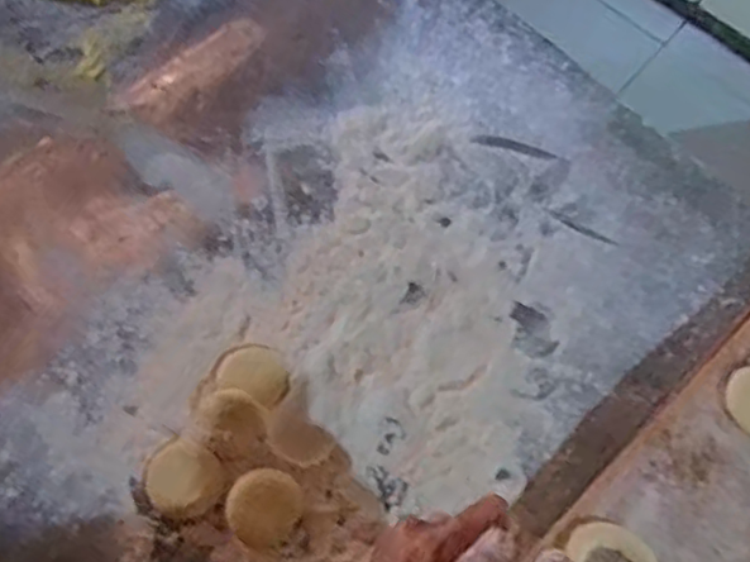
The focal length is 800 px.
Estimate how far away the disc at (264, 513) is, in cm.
52.4
